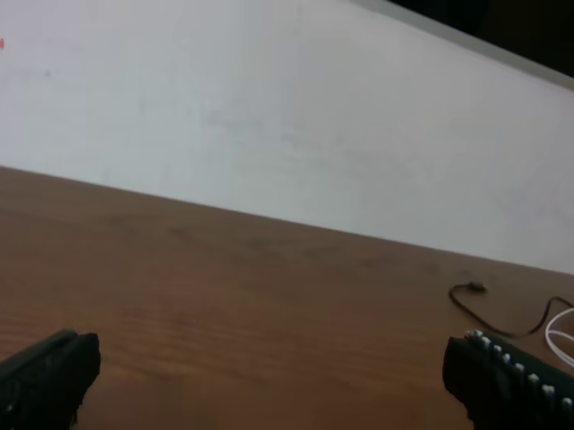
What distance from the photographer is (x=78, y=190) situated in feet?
1.787

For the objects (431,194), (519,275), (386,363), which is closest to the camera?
(386,363)

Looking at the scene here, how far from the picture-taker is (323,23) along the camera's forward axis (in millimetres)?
550

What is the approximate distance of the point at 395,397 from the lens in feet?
1.278

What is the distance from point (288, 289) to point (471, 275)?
408mm

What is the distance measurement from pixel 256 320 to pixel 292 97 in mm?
334

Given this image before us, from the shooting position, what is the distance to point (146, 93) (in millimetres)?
533

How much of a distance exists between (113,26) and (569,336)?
0.825 m

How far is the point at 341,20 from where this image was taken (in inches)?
21.82

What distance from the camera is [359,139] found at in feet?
2.087

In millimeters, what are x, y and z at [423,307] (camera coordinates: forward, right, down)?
(566, 197, 134)

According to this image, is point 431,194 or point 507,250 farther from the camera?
point 507,250

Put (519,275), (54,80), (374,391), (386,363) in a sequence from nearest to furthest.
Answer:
(374,391), (386,363), (54,80), (519,275)

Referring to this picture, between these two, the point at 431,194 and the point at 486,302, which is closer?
the point at 486,302

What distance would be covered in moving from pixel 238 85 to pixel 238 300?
306mm

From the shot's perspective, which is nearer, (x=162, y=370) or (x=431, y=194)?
(x=162, y=370)

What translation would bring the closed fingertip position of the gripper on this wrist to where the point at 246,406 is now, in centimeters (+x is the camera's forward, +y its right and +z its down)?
(22.9, -3.0, 12.8)

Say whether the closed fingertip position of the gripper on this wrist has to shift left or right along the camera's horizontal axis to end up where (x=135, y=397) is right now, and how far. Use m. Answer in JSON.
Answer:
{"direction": "left", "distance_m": 0.115}

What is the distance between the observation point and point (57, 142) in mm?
535

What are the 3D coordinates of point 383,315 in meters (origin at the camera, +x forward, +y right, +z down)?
(0.512, 0.126, 0.132)

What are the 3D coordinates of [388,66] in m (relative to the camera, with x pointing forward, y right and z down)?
(0.596, 0.154, -0.227)

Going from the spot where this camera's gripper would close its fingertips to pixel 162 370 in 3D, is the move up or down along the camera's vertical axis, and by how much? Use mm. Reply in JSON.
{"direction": "down", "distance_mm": 99}

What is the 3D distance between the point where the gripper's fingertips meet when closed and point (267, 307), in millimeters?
363

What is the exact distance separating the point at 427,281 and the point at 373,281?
11.7cm

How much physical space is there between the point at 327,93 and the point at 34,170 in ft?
1.455

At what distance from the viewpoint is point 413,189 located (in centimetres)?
70.3

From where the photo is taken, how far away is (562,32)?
661 mm
